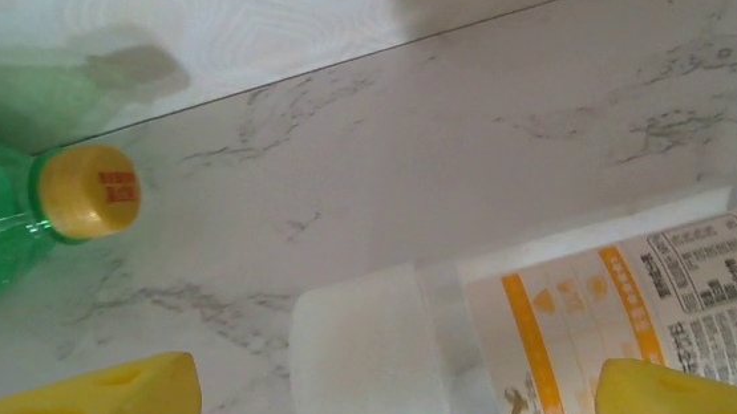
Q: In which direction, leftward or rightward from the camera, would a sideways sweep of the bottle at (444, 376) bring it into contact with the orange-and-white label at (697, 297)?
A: rightward
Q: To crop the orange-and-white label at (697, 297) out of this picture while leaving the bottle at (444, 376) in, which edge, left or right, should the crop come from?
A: right
